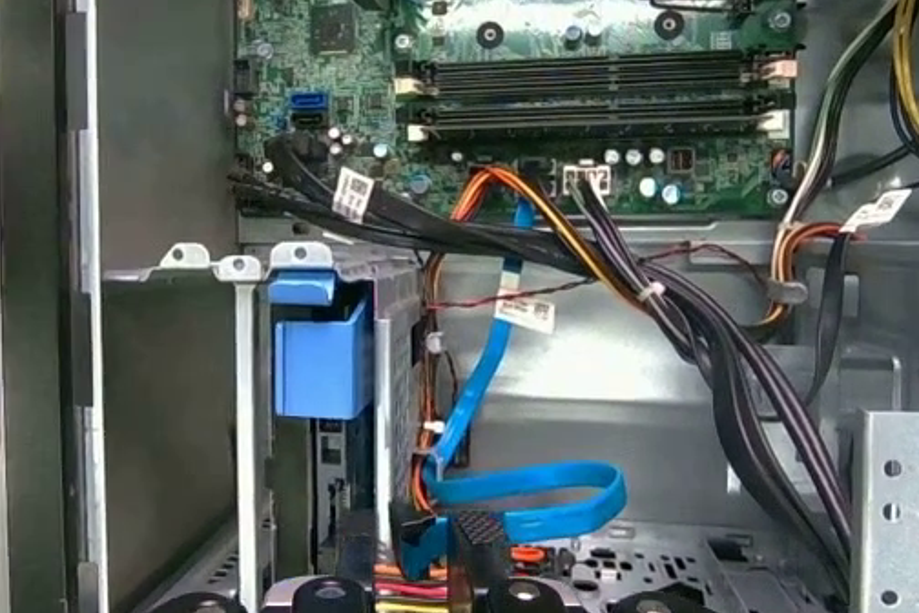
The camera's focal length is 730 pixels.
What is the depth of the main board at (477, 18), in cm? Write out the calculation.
Actual span ~ 24.5 cm
Edge pixels: (237, 18), (797, 18)
Apparent span = 797 - 237 = 560 px
Distance = focal length * actual span / apparent span = 730 * 24.5 / 560 = 31.9 cm
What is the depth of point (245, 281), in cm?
20.2
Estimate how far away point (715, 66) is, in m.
0.297
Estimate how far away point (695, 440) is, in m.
0.327
